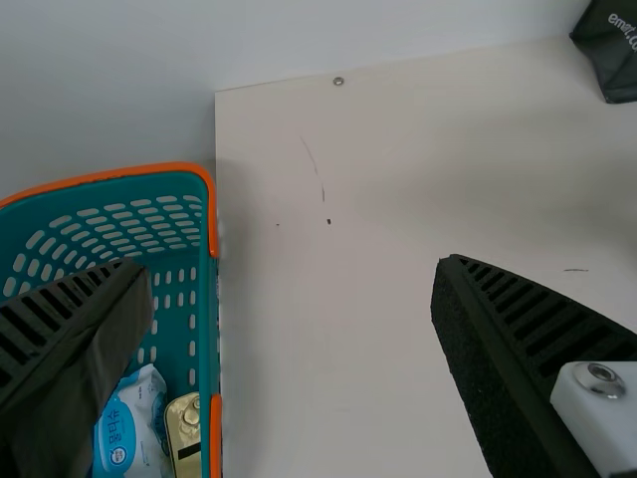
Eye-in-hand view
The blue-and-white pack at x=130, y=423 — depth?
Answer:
441 mm.
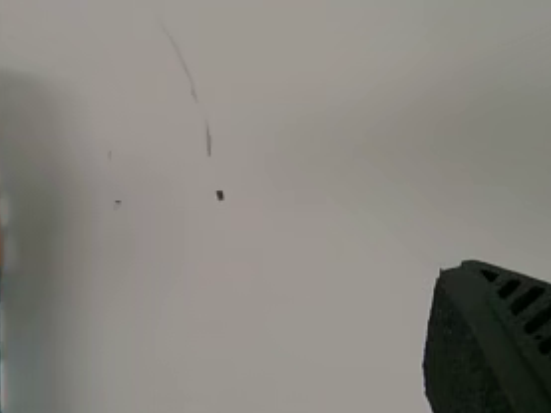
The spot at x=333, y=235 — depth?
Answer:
424 mm.
